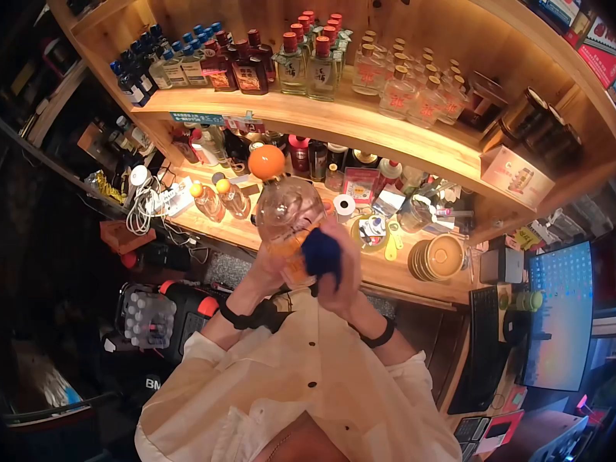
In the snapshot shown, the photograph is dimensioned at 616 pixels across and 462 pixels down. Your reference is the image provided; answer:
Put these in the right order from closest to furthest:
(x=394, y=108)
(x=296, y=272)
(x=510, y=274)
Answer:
(x=296, y=272), (x=394, y=108), (x=510, y=274)

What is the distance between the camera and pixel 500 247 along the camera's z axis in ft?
2.08

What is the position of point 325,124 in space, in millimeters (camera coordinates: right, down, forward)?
(36, -222, 454)

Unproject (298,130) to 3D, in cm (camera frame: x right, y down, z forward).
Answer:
(-2.0, -21.4, 46.9)

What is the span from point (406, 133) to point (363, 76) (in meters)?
0.16

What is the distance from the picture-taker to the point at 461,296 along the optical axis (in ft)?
2.34

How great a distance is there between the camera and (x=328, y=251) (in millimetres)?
278

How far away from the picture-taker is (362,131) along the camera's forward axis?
44.3 cm

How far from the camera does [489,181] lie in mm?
409

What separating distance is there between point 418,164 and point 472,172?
0.439 feet

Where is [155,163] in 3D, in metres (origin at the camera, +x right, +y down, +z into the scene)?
(-0.672, -0.298, 0.849)

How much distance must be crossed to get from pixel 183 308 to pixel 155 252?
44.3 centimetres

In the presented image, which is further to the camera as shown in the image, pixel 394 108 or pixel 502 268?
pixel 502 268

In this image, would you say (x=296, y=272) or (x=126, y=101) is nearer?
(x=296, y=272)

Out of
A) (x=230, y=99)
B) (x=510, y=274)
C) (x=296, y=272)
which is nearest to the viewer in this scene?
(x=296, y=272)

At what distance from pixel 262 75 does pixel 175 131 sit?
0.51 m

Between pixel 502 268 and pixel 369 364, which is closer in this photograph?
pixel 369 364

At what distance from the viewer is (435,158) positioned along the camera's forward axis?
427 mm

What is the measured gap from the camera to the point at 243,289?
36.1cm

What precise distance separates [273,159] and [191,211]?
66.3cm

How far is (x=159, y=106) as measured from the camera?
0.50 m

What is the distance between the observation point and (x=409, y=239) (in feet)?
2.53

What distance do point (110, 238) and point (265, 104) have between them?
116.7 centimetres
